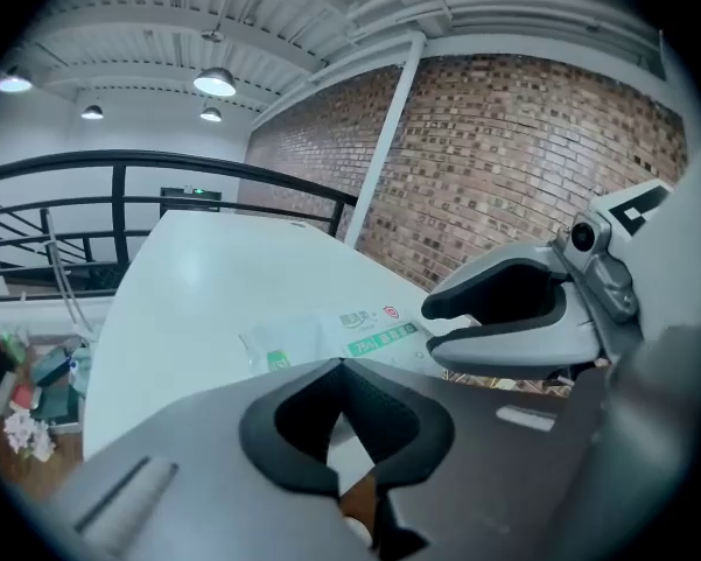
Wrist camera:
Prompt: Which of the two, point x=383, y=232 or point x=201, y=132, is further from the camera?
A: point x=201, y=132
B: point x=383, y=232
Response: A

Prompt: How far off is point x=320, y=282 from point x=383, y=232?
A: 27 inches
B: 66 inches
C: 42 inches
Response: C

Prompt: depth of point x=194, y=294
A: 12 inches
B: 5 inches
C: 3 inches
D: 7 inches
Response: D

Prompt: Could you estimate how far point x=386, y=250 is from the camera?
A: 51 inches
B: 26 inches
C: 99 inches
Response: A

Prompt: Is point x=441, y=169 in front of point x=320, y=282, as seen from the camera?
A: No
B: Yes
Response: A

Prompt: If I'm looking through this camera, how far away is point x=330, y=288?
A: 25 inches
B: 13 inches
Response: B

